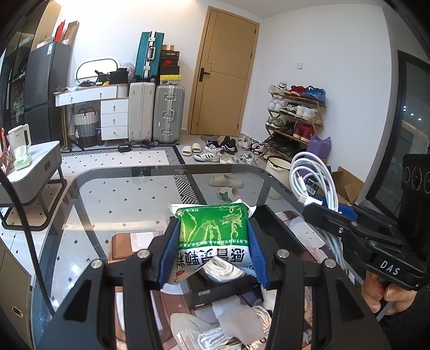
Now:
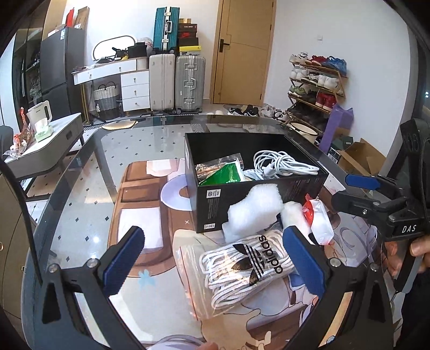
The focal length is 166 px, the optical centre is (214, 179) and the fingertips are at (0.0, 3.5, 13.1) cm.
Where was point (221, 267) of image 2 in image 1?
[217, 345]
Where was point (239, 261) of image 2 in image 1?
[230, 339]
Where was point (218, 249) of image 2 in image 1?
[211, 331]
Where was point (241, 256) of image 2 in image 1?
[231, 335]
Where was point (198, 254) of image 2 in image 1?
[196, 336]
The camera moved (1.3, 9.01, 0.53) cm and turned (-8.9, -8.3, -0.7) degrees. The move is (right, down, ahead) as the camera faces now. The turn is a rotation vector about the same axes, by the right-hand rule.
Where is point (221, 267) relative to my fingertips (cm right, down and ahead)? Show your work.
In image 1: (217, 345)
Lens distortion: too large to triangulate
Estimated depth ≈ 13.8 cm
Right of the camera ≈ 0.6 cm
Down from the camera ≈ 8.2 cm
From the fingertips = (right, down, depth) - fingertips = (0.6, 8.2, 13.8) - (0.0, 3.5, 13.1) = (0.6, 4.7, 0.7) cm
Would closing now pinch that exact spot? no
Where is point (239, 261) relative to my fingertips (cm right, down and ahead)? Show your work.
In image 1: (230, 339)
Lens distortion: too large to triangulate
Estimated depth ≈ 14.2 cm
Right of the camera ≈ 2.4 cm
Down from the camera ≈ 7.7 cm
From the fingertips = (right, down, depth) - fingertips = (2.4, 7.7, 14.2) - (0.0, 3.5, 13.1) = (2.4, 4.2, 1.1) cm
Would closing now pinch that exact spot? no
